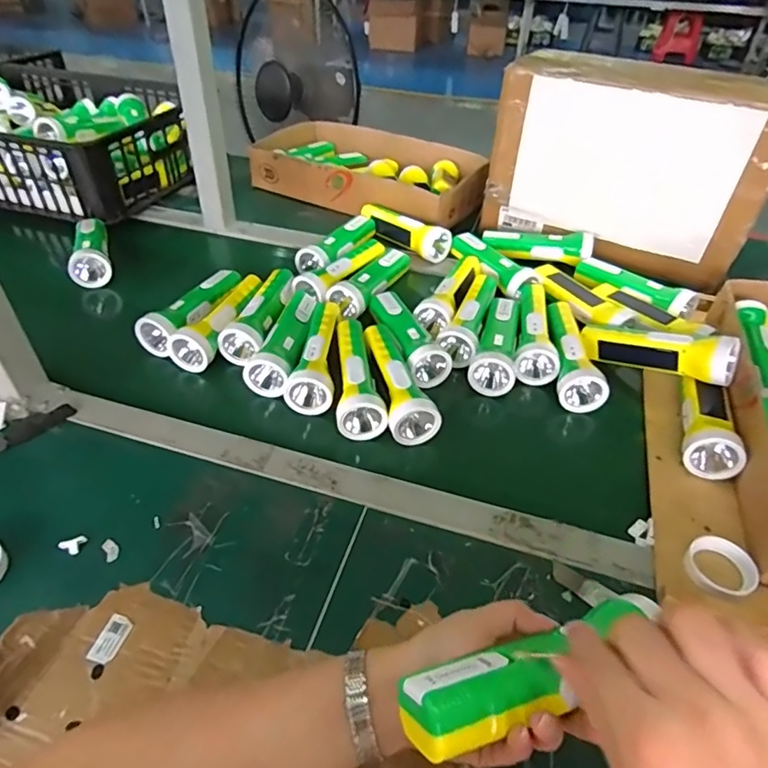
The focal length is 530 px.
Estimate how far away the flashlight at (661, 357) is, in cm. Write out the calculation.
Edges: (581, 332), (737, 363)
Real size ~ 18.6 cm
Apparent size = sqrt((737 - 581)**2 + (363 - 332)**2) = 159 px
Distance = focal length * real size / apparent size = 530 * 18.6 / 159 = 62.0 cm
